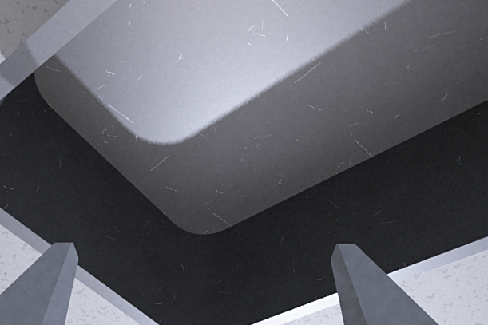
1. tool tip to the bin located at (x=259, y=136), distance please
(Unit: centimetres) No need to be exact.
11 cm
2. How far ahead of the fingertips is the spot at (x=80, y=11), measured along the gripper's pointing direction, in centimetres? No need to be exact.
4 cm
3. For the spot at (x=80, y=11), what's the left/right correction for the gripper, in centimetres? No need to be exact.
Left 3 cm
